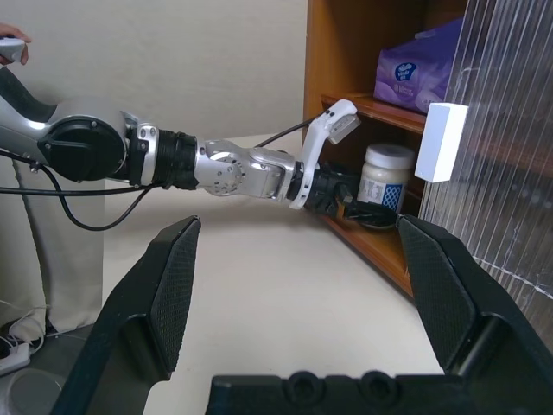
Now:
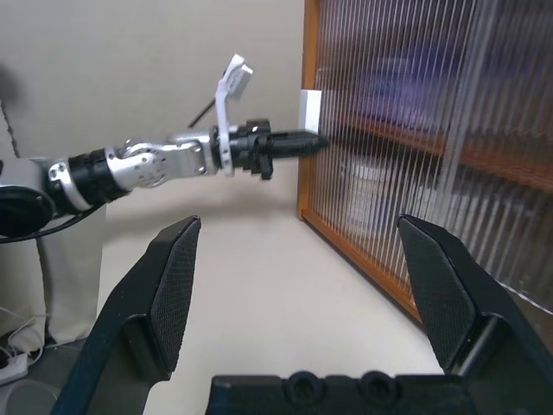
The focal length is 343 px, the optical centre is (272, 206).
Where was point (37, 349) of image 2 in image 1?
[38, 338]
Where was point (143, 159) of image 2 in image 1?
moved
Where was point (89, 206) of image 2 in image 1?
moved
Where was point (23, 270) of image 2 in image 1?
[21, 260]
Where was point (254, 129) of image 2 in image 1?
moved
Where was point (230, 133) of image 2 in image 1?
moved
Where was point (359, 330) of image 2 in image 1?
[371, 320]
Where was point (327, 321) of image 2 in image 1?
[339, 311]
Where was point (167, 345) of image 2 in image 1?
on the gripper
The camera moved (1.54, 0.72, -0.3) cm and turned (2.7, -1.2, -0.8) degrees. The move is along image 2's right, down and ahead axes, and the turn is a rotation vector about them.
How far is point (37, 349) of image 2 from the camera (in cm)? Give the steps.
In image 1: (38, 338)
Lens distortion: small
Without the rotation = (38, 338) rotated by (-2.7, 1.2, 0.8) degrees = (42, 352)
Shift in x = 42 - 37 = 5 px, too small to triangulate
Depth by eye ≈ 96.1 cm
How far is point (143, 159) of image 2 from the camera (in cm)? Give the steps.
In image 1: it moved, so can't triangulate
Depth by eye ≈ 36.2 cm
